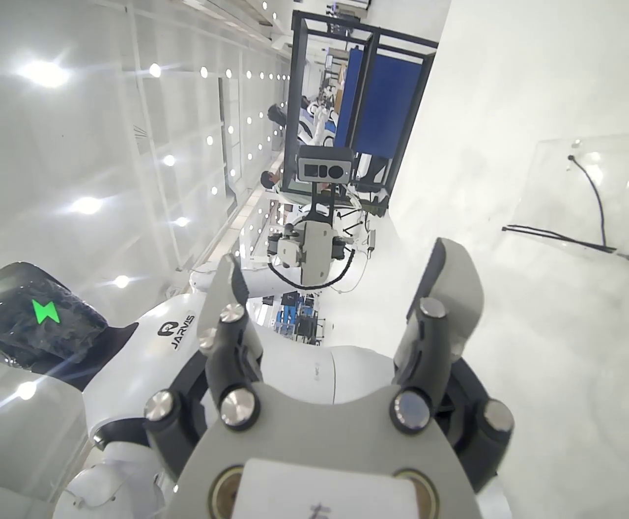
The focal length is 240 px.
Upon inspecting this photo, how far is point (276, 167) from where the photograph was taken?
6.445 meters

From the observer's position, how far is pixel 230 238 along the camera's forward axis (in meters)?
5.639

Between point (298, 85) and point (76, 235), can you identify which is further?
point (76, 235)

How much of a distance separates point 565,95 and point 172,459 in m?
0.399

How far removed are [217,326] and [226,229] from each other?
617.3 cm

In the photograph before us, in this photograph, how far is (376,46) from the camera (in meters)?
1.028

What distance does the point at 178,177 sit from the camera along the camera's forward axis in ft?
14.315

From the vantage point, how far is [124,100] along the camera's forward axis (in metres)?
3.027

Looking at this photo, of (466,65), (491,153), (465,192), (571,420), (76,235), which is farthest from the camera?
(76,235)

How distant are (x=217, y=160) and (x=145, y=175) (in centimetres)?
197.4

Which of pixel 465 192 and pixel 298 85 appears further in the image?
pixel 298 85

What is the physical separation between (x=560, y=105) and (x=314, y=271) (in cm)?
31.4

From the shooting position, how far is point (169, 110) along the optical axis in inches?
150.74

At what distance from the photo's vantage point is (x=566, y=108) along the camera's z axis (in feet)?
0.742

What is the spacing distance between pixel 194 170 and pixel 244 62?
9.759 ft

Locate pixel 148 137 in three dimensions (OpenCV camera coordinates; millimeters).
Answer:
(-2817, -1781, 3544)

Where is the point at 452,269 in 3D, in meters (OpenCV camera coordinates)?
(0.045, 0.007, 0.083)

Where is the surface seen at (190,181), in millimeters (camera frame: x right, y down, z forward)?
(-2750, -1385, 4694)

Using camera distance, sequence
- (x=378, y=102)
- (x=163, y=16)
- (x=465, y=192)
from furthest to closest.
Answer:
(x=163, y=16), (x=378, y=102), (x=465, y=192)

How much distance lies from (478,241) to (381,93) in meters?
1.454

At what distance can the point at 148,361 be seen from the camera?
37.4 centimetres

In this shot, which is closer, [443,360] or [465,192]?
[443,360]

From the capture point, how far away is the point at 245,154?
599.4 cm
